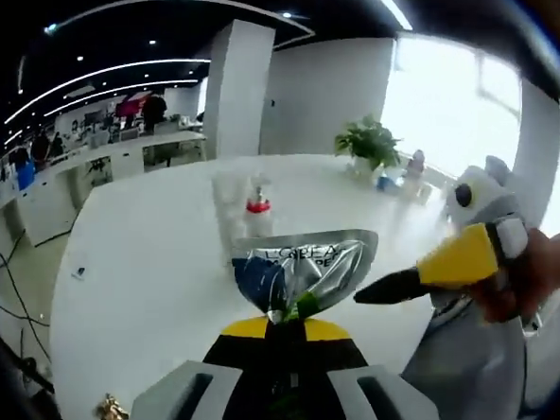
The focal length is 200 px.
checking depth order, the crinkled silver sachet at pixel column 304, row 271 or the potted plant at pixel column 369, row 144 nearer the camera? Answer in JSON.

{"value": "crinkled silver sachet"}

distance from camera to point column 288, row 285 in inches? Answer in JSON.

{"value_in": 4}

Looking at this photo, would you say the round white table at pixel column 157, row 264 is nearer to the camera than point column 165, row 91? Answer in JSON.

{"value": true}

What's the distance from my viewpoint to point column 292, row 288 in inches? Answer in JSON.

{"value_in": 4}

